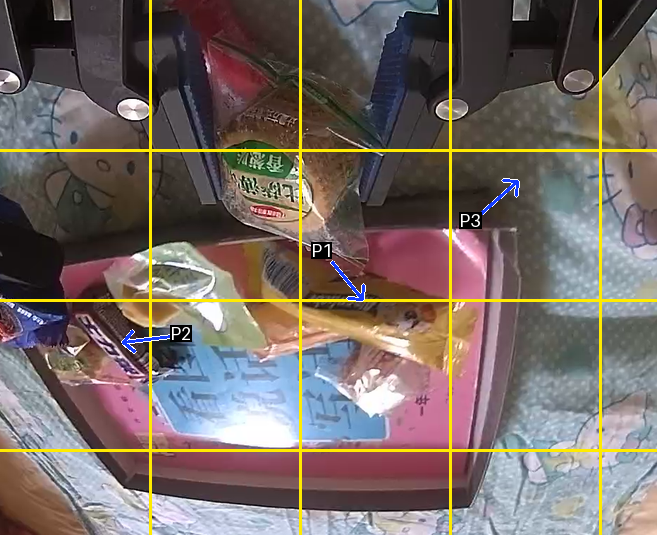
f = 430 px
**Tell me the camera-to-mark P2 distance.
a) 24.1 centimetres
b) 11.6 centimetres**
a

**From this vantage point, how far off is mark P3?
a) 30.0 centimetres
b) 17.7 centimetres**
b

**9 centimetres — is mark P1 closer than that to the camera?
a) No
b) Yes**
a

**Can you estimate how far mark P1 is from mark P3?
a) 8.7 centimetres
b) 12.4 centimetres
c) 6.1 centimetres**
a

